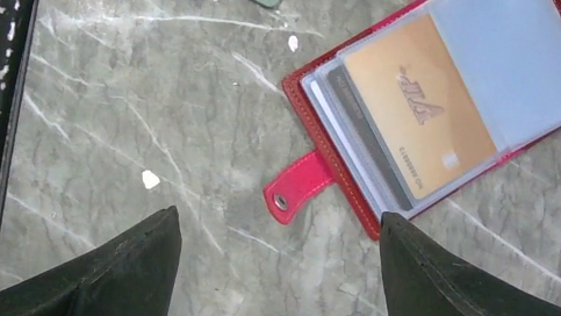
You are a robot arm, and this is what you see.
(1) How long is the tan-orange credit card @ (401, 66), as best you can tell? Answer in a sentence.
Solution: The physical length of the tan-orange credit card @ (401, 66) comes to roughly 8.6 cm.
(2) From this photo, how wide is the tan-orange credit card @ (401, 66)? Answer in a sentence.
Solution: A gripper closing on the tan-orange credit card @ (401, 66) needs an opening of about 5.4 cm.
(3) What is the distance between the camera and the tan-orange credit card @ (401, 66)? Answer in a sentence.
Solution: The range from the camera to the tan-orange credit card @ (401, 66) is 26.6 cm.
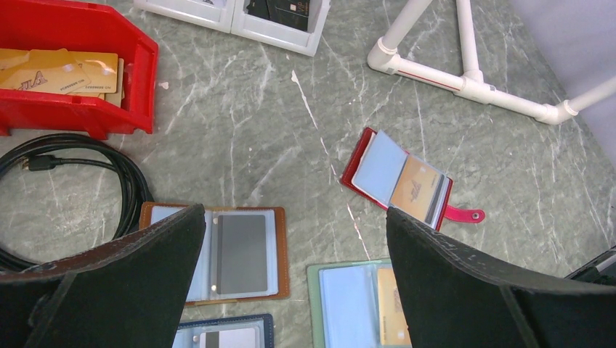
(4) How long is the dark grey card @ (242, 249), as best you can tell? Answer in a sentence.
Solution: The physical length of the dark grey card @ (242, 249) comes to roughly 8.4 cm.
(5) From this photo, how wide is the dark grey card @ (242, 249)? Answer in a sentence.
Solution: A gripper closing on the dark grey card @ (242, 249) needs an opening of about 5.2 cm.
(6) What is the distance between the camera and the dark grey card @ (242, 249)? Answer in a sentence.
Solution: The range from the camera to the dark grey card @ (242, 249) is 34.7 cm.
